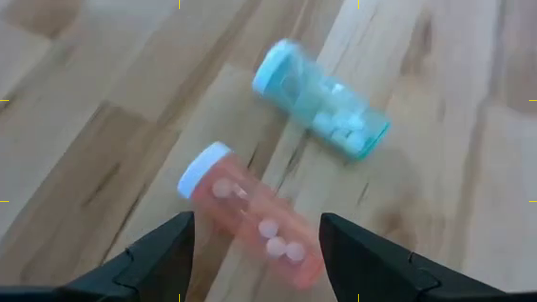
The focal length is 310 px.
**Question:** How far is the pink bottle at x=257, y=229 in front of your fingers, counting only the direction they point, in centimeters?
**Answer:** 2.1

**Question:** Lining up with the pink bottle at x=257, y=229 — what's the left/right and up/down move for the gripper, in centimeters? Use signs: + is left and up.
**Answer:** (+0.1, -1.3)

